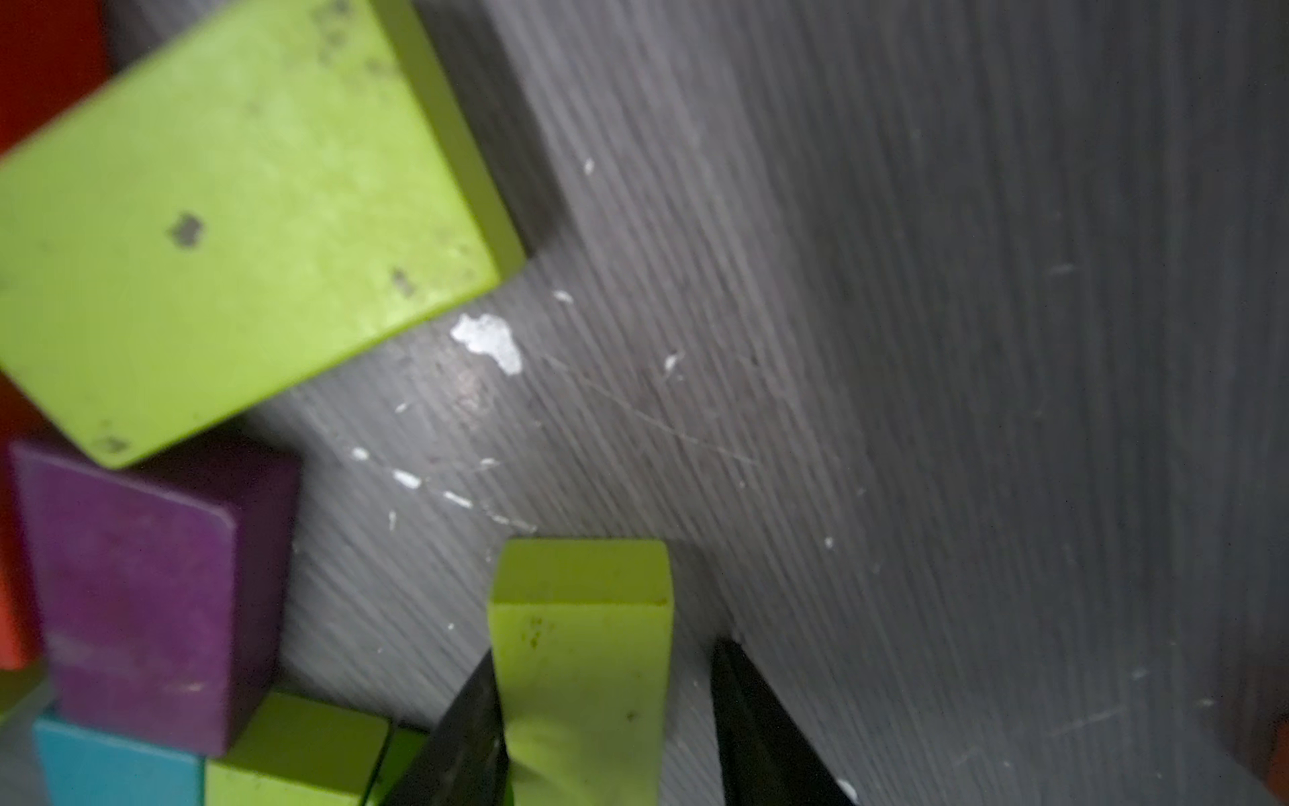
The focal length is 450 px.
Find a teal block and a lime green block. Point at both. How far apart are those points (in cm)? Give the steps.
Teal block: at (101, 768), depth ≈ 8.8 cm
Lime green block: at (579, 606), depth ≈ 7.0 cm
Gap in the image plane ≈ 10.2 cm
Depth gap = 8.8 - 7.0 = 1.8 cm
Distance = √(gap in the image plane² + depth gap²) = √(10.2² + 1.8²) = 10.4 cm
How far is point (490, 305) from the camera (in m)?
0.065
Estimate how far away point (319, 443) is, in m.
0.075
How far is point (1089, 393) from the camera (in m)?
0.069
